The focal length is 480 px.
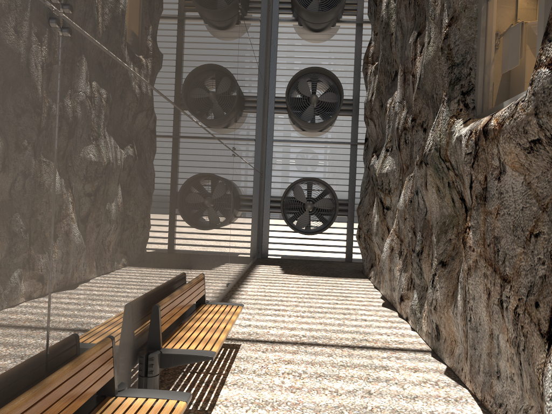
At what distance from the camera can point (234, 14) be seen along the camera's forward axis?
7.84 meters

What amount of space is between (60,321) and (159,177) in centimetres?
183

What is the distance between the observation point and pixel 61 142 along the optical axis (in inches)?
95.9

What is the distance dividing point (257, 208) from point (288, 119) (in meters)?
3.08

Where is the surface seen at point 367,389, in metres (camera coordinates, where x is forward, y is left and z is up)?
(4.33, -0.83, -1.65)

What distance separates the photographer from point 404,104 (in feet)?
26.3

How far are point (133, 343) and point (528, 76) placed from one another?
167 inches

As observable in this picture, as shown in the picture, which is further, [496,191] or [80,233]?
[496,191]

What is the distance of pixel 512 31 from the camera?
14.9 feet

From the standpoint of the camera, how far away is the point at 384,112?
979cm

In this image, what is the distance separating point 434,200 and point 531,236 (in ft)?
8.57

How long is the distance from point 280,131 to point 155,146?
1094 centimetres

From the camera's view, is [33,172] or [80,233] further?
[80,233]

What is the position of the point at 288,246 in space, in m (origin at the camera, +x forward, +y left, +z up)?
(14.69, -0.39, -1.22)

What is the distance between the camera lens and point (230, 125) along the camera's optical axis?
26.1 ft

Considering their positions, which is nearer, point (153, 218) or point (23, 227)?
point (23, 227)

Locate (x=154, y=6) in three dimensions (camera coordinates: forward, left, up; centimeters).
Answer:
(380, 96, 160)

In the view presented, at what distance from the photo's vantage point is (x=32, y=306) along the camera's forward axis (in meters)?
2.24

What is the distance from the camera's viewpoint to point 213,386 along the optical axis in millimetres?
4232

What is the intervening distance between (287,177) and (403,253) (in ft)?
24.6

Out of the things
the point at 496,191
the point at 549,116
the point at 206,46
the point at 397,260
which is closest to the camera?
the point at 549,116

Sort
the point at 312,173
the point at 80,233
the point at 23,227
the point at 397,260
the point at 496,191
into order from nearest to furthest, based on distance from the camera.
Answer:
the point at 23,227, the point at 80,233, the point at 496,191, the point at 397,260, the point at 312,173

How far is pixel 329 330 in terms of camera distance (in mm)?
6331
